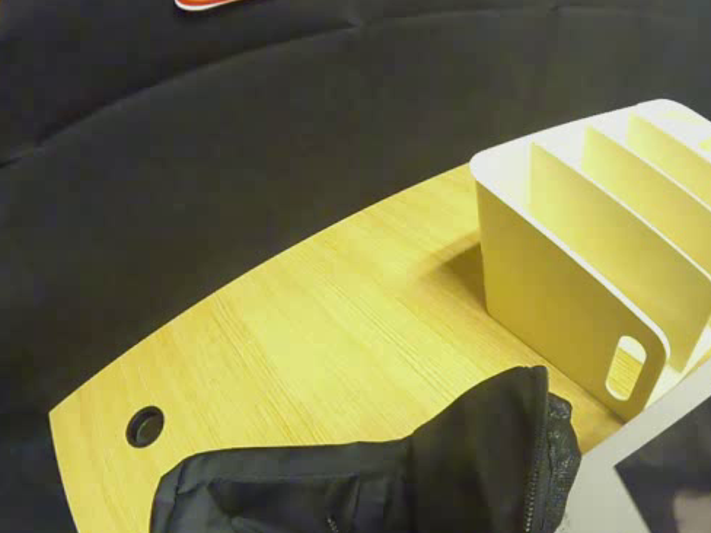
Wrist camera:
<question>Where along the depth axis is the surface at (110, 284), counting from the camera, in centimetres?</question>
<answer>47.7</answer>
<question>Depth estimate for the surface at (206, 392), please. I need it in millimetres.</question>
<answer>470</answer>
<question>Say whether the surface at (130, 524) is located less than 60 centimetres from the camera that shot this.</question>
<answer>yes</answer>
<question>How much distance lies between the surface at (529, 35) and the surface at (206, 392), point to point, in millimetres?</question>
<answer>650</answer>
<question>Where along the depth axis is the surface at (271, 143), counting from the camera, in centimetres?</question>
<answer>49.0</answer>
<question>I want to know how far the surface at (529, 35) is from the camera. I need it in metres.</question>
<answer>0.557</answer>
